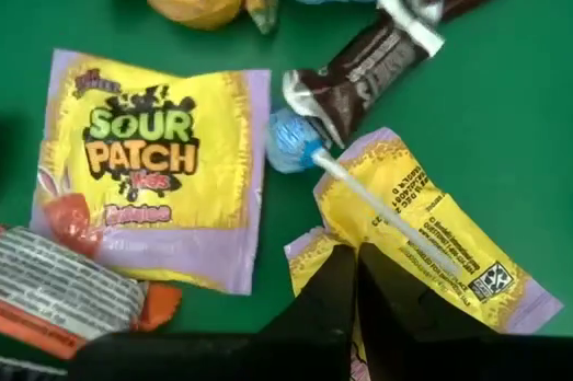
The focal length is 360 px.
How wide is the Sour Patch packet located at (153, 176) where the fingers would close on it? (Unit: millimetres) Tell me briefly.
Roughly 79 millimetres.
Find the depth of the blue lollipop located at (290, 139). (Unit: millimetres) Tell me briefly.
The blue lollipop located at (290, 139) sits about 120 millimetres away.
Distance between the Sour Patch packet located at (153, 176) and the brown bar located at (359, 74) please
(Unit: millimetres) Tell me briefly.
81 millimetres or so.
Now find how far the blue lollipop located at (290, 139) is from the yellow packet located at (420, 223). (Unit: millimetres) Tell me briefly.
About 51 millimetres.
